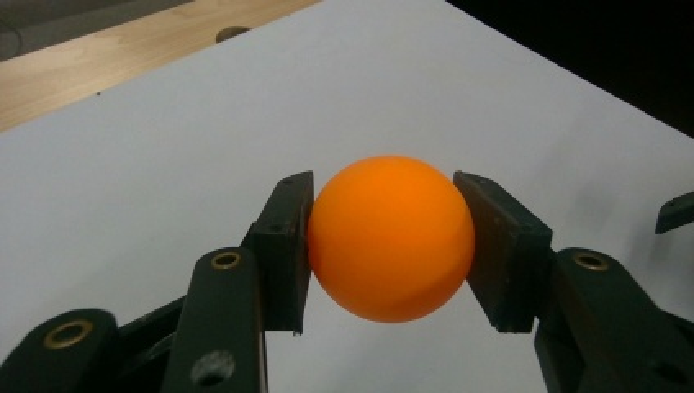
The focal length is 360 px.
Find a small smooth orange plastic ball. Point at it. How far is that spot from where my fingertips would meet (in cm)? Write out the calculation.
Where the fingertips would meet: at (379, 216), depth ~ 11.2 cm
Small smooth orange plastic ball: at (392, 231), depth ~ 7.9 cm
Forward = object depth - fingertip depth = 7.9 - 11.2 = -3.3 cm
Right of the fingertips ~ 0.0 cm
Down from the fingertips ~ 0.1 cm
Straight-line distance = sqrt(forward**2 + right**2 + down**2) = sqrt((-3.3)**2 + 0.0**2 + 0.1**2) = 3.3 cm
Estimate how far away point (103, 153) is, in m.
0.242
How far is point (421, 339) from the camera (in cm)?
20.8
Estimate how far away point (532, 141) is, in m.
0.328
